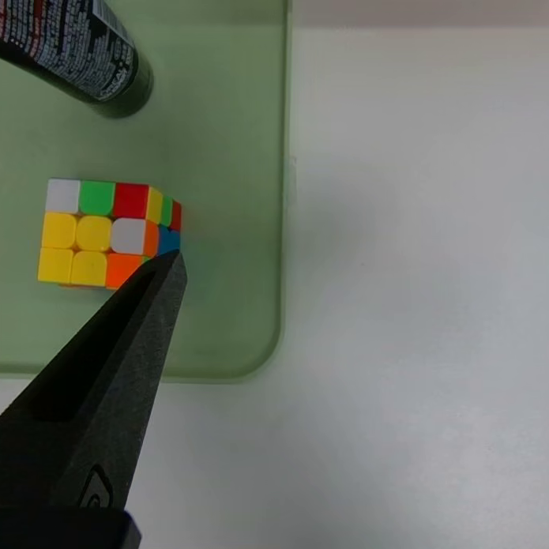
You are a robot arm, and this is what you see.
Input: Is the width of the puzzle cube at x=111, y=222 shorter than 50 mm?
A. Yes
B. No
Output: B.
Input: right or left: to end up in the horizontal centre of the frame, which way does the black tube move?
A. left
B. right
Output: B.
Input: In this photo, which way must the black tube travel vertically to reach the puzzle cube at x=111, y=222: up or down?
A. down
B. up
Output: A.
